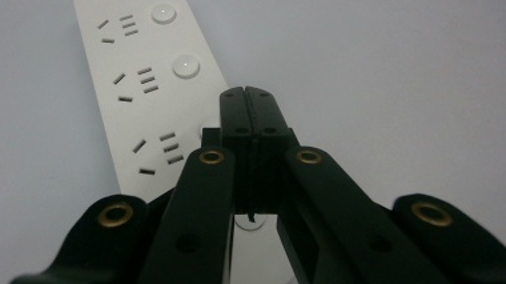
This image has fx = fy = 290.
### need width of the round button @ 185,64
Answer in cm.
1.5 centimetres

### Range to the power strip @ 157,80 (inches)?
6.2 inches

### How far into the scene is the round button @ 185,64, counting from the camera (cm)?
16.1 centimetres

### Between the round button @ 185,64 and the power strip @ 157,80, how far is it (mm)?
18 millimetres

